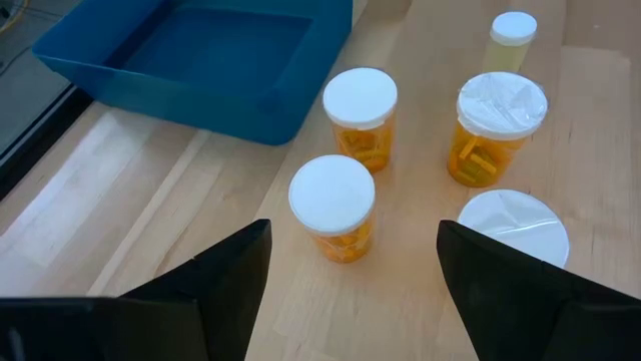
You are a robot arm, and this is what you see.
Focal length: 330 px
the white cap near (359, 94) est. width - 0.04 m
